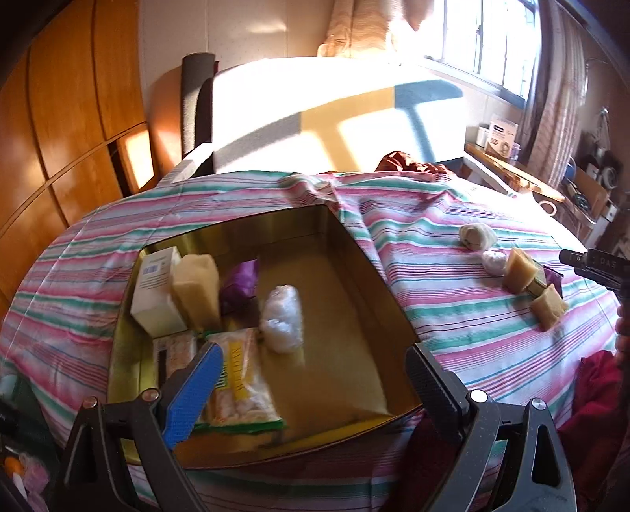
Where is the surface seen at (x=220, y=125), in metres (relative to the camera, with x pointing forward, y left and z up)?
(0.827, 0.393, 0.634)

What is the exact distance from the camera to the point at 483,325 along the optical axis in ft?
0.824

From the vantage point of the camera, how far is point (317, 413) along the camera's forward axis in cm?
19.1

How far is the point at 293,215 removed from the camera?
33.0 centimetres

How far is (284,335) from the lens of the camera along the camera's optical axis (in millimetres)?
213

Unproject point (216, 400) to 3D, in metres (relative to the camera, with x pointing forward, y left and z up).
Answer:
(0.165, 0.078, -0.101)

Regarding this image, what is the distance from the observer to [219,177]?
1.600ft

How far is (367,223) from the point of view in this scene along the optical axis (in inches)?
16.24

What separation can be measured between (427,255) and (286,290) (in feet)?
0.742

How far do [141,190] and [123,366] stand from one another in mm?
1185

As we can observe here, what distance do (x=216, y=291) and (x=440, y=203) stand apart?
445 mm

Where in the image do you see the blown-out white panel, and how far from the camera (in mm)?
(315, 114), 810 mm

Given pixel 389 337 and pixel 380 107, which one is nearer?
pixel 389 337

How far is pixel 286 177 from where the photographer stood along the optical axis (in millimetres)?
502

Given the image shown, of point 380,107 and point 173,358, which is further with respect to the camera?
point 380,107

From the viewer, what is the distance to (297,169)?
3.084 feet

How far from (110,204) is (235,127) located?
0.599 m

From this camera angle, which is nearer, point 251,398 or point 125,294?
point 251,398

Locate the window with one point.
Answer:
(484, 43)
